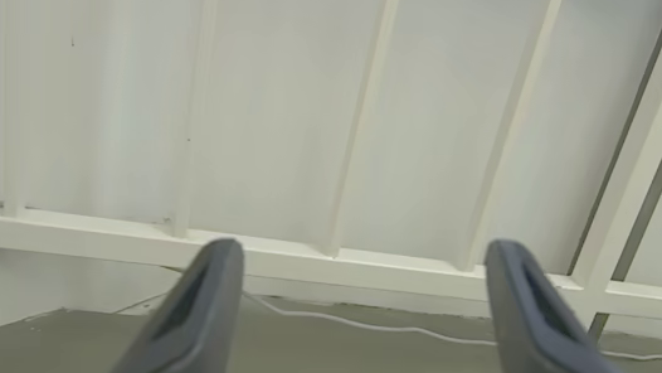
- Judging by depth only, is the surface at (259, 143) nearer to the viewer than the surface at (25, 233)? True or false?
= False
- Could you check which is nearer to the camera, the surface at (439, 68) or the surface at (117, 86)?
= surface at (117, 86)
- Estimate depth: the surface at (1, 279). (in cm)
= 79.0
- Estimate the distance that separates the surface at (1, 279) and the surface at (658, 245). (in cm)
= 105.7
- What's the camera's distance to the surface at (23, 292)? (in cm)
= 82.3
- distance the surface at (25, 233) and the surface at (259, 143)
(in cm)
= 38.2
